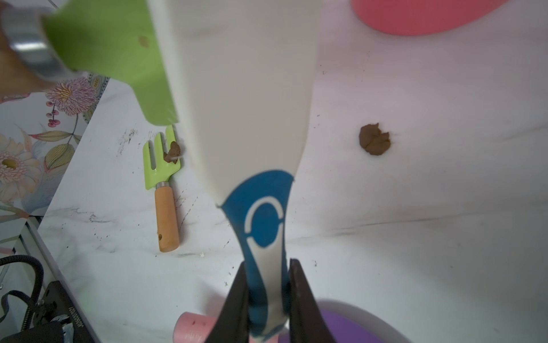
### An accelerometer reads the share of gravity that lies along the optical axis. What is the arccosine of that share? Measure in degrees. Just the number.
25

